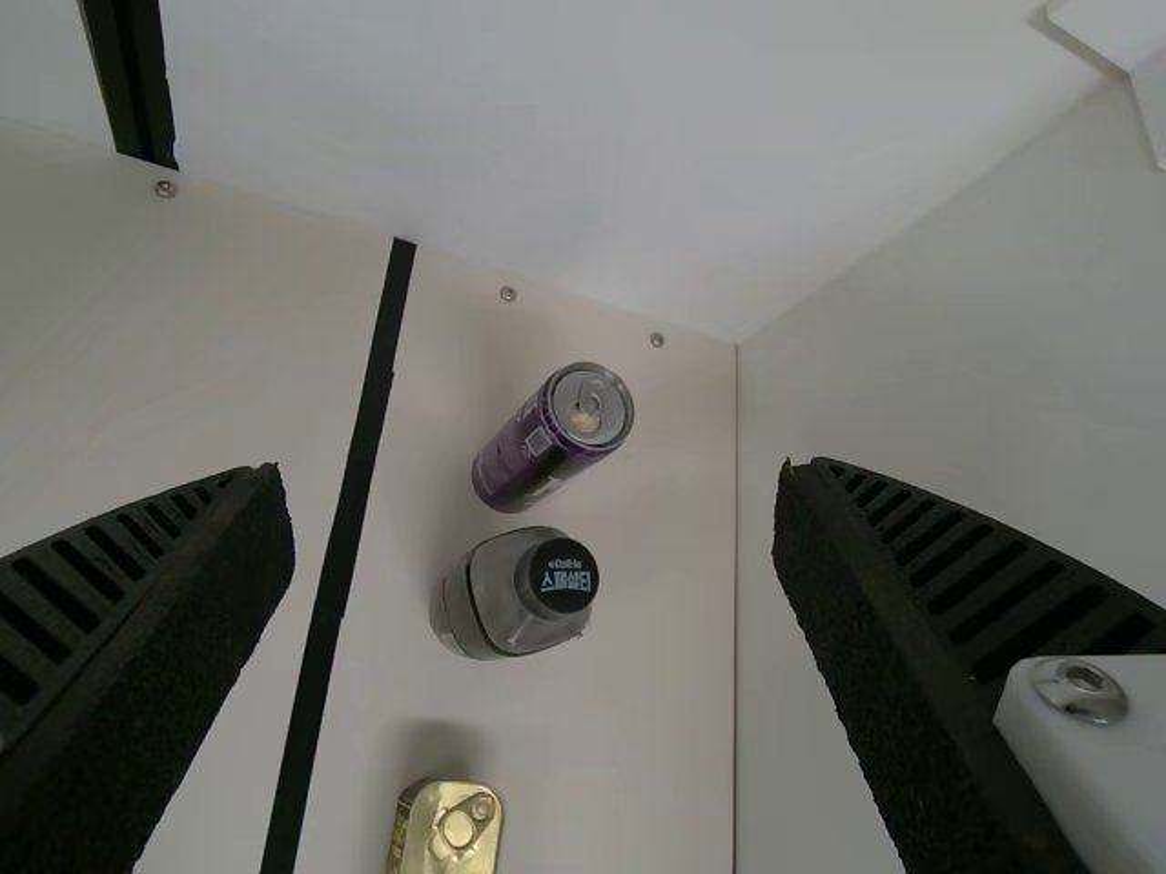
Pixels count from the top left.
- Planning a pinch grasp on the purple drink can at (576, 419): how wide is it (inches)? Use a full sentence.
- Width-wise, the purple drink can at (576, 419) comes in at 2.1 in.
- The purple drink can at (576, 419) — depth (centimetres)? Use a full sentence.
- The range from the camera to the purple drink can at (576, 419) is 40.3 cm.
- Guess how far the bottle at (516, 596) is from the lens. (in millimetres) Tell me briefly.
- The bottle at (516, 596) sits 359 mm from the camera.
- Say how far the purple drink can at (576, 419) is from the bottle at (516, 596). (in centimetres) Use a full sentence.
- The Euclidean distance from the purple drink can at (576, 419) to the bottle at (516, 596) measures 10.4 cm.
